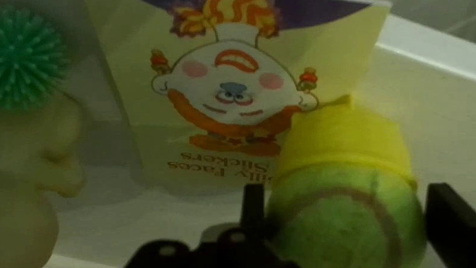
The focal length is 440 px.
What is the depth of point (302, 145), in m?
0.172
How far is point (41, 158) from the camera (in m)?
0.191
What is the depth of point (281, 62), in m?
0.168
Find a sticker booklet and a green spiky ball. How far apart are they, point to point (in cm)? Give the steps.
Sticker booklet: pixel (231, 53), depth: about 16.7 cm
Green spiky ball: pixel (12, 62), depth: about 15.7 cm
Gap in the image plane: about 7.7 cm
Depth gap = 16.7 - 15.7 = 1.0 cm
Distance = sqrt(gap in the image plane^2 + depth gap^2) = sqrt(7.7^2 + 1.0^2) = 7.8 cm
